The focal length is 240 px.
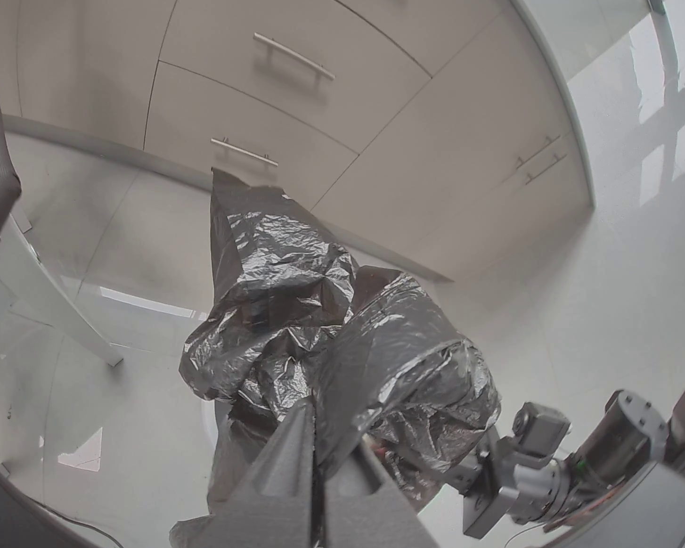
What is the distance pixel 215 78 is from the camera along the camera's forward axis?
12.92 inches

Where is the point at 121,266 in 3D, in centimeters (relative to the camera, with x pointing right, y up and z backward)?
(-46.3, 1.6, -39.1)

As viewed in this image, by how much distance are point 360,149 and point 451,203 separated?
32.6 centimetres

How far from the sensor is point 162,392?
1.153 feet

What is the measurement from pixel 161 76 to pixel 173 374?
0.57 m

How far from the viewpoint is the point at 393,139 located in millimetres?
488

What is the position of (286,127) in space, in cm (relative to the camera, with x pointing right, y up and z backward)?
(-10.8, 29.9, -44.1)

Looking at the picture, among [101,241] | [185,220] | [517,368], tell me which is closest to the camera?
[101,241]

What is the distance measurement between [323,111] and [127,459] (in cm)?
73.7

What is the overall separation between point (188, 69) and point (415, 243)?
782 mm

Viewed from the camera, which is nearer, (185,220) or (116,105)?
(116,105)

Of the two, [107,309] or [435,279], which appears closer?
[107,309]

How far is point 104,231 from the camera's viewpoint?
0.39m

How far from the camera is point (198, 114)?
378 mm

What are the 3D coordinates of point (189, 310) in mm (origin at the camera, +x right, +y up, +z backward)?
(-324, -79, -455)

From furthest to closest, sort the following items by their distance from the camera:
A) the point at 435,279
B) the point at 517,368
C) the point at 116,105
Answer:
1. the point at 435,279
2. the point at 517,368
3. the point at 116,105

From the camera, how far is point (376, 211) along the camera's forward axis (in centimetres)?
68.3

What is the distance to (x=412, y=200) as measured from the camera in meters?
0.65

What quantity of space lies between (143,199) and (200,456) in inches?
23.77

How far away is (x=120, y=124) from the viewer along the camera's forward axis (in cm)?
34.1

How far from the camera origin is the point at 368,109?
42.4cm

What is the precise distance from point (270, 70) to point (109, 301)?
53.5 cm

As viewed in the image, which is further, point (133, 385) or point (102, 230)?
point (102, 230)
